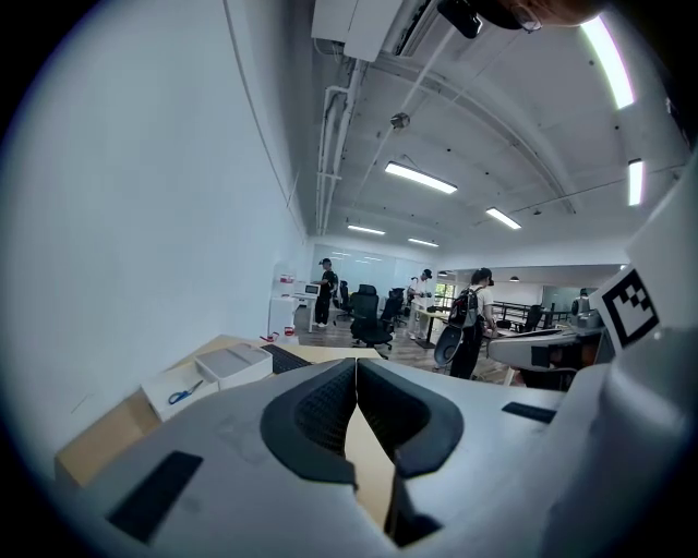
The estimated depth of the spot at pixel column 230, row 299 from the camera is 1.0 m.
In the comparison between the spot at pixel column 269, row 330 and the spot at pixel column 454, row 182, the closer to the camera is the spot at pixel column 269, row 330.
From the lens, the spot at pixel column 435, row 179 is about 2.0 m away.
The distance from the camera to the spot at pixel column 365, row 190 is 4.1 m.
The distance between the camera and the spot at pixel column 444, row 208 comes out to 4.2 m.
